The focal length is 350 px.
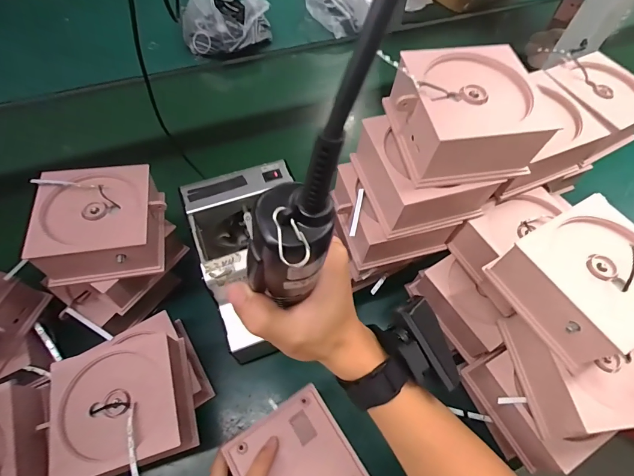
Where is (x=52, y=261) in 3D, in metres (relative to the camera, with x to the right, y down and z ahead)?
(-0.247, 0.022, 0.324)

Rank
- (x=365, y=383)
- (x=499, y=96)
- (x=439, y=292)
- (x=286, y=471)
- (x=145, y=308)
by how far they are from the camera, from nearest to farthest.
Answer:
(x=365, y=383) < (x=499, y=96) < (x=286, y=471) < (x=439, y=292) < (x=145, y=308)

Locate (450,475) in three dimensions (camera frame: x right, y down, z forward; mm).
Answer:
(115, 204, 299)

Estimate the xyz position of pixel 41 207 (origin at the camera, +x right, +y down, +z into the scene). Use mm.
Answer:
(-270, -30, 340)

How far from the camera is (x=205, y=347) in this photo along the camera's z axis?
0.46 meters

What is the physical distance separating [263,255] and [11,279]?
337 mm

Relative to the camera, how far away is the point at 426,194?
30.1 cm

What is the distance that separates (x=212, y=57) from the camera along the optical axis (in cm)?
73.9

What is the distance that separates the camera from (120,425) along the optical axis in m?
0.30

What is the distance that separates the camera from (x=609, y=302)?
0.27 metres

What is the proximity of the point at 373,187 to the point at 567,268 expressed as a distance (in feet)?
0.59

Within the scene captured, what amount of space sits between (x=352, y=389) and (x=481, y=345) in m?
0.18

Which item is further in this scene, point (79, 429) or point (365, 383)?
point (79, 429)

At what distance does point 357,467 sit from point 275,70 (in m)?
0.76

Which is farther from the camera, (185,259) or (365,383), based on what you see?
(185,259)

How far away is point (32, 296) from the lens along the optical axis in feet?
1.25

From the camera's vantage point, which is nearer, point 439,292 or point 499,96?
point 499,96

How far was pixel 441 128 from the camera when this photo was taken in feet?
0.85

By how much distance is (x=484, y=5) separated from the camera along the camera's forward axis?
87.7 cm

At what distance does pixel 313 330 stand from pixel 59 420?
0.840ft

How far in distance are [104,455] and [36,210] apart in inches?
9.23

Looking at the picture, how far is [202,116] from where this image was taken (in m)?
0.98

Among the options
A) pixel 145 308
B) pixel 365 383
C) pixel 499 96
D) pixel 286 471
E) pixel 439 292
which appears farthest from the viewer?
pixel 145 308
